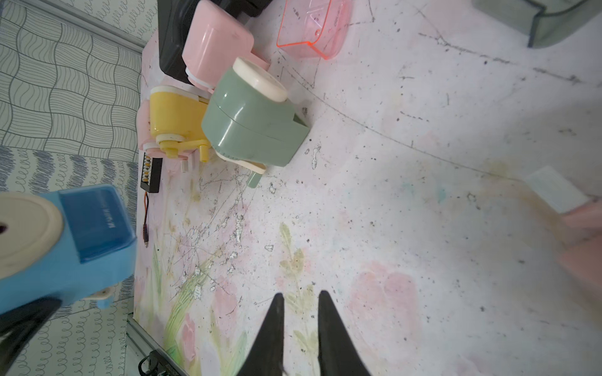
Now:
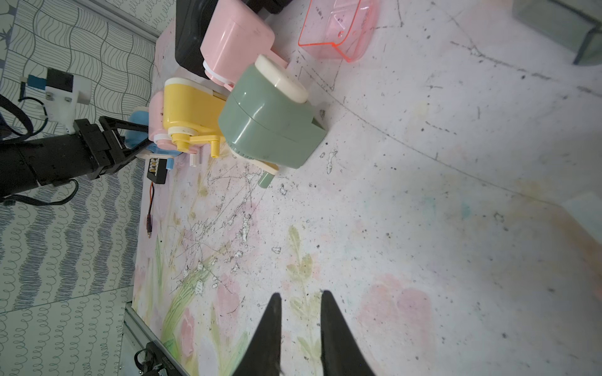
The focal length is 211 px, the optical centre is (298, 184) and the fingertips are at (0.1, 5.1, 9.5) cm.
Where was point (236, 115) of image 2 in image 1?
[218, 118]
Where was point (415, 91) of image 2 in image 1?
[389, 83]
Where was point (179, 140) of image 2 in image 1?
[168, 147]
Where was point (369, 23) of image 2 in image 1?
[343, 21]
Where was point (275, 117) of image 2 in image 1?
[256, 118]
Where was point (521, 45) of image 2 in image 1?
[482, 32]
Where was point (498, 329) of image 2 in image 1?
[476, 304]
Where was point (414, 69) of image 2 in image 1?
[387, 62]
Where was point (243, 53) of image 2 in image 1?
[223, 57]
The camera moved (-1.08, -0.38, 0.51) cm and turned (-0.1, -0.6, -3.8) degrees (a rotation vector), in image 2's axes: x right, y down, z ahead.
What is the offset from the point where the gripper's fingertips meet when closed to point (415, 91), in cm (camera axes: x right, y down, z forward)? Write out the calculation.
Match in image 1: (389, 83)
Lens distortion: small
With the camera's turn undone = (389, 83) rotated by (0.1, 0.6, 3.8) degrees = (398, 88)
Parallax in x = 398 - 415 = -17 px
Pixels from centre = 398 - 298 = 100 px
Depth = (focal length * move right - pixels from centre * move ahead) / parallax = (211 * (-1.08) - 100 * 0.51) / (-17) = (-227.88 - 51) / (-17) = -278.88 / (-17) = 16.4 cm
Right of the camera ~ 9.1 cm
Down from the camera ~ -6.7 cm
From the fingertips = (right, down, depth) - fingertips = (9.1, -6.7, 16.4) - (0.1, 5.1, 9.5) = (9.0, -11.8, 6.9) cm
Between the fingers? no
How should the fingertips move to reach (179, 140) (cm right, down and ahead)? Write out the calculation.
Match in image 1: (168, 147)
Lens distortion: small
With the camera's turn undone = (168, 147) rotated by (0.1, 0.6, 3.8) degrees = (174, 138)
Parallax in x = 174 - 179 = -5 px, too small to triangulate
Estimated depth ~ 26.9 cm
Right of the camera ~ -15.1 cm
Down from the camera ~ -5.2 cm
From the fingertips = (right, down, depth) - fingertips = (-15.1, -5.2, 26.9) - (0.1, 5.1, 9.5) = (-15.2, -10.3, 17.4) cm
Between the fingers? no
